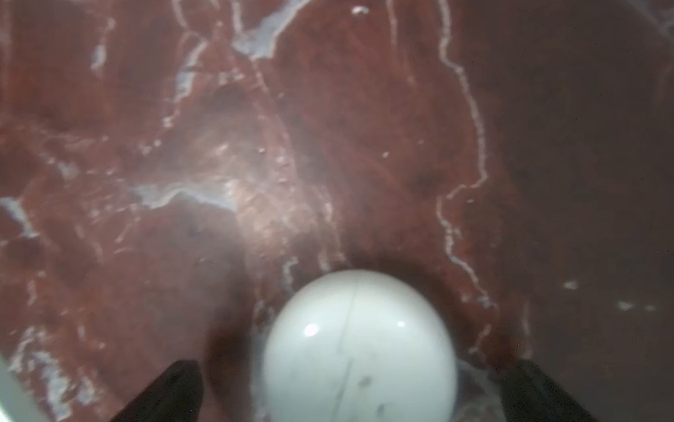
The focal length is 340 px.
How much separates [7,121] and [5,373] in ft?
0.25

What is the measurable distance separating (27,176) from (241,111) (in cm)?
7.0

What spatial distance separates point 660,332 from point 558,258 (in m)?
0.03

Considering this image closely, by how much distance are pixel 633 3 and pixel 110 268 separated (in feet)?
0.53

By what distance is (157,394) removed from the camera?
0.08 metres

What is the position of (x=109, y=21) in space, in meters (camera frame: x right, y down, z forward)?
(-0.064, -0.050, 0.094)

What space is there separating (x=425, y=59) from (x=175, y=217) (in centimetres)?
8.3

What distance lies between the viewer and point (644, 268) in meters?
0.09

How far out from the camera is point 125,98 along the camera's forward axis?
97 millimetres

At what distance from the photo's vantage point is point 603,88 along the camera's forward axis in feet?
0.27

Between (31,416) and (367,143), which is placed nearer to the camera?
(367,143)

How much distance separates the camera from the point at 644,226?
0.09 meters

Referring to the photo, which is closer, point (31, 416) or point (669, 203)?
point (669, 203)

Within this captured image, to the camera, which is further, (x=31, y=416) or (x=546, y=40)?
(x=31, y=416)

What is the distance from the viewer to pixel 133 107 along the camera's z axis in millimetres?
98

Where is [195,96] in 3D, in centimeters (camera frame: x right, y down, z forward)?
(-4.0, -3.1, 9.5)

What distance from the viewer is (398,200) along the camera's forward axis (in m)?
0.09

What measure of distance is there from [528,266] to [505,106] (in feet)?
0.14

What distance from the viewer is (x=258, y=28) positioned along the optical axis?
0.09 meters

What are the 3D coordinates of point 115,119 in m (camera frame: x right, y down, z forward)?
(-0.064, -0.025, 0.099)

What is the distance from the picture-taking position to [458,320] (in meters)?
0.10
